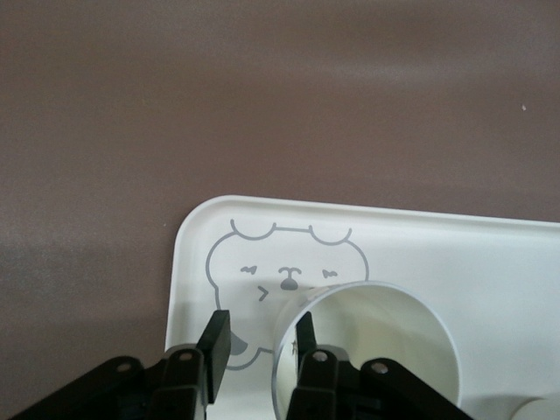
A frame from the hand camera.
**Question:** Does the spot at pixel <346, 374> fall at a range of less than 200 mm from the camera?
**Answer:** yes

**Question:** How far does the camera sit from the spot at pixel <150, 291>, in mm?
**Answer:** 204 mm

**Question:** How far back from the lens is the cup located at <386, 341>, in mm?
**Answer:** 192 mm

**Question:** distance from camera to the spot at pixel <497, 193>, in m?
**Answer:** 0.243 m

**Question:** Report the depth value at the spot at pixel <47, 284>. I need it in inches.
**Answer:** 7.8 in

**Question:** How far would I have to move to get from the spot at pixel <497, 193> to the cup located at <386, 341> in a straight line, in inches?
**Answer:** 5.5 in

